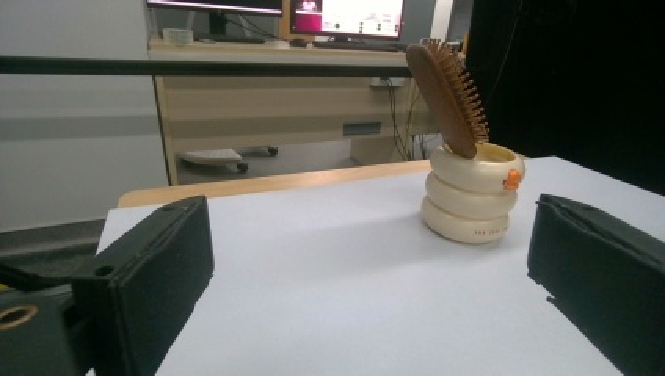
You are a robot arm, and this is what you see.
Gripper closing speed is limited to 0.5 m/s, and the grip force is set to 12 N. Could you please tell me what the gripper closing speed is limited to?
The gripper closing speed is limited to 0.5 m/s.

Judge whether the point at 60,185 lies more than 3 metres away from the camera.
no

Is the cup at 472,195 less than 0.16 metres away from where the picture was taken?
no

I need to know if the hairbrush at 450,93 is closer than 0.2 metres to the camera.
no

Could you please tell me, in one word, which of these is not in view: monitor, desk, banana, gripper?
Banana

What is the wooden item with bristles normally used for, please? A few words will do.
Brushing and detangling hair

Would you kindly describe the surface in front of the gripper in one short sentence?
It is a flat table top with a white covering and a light wood edge.

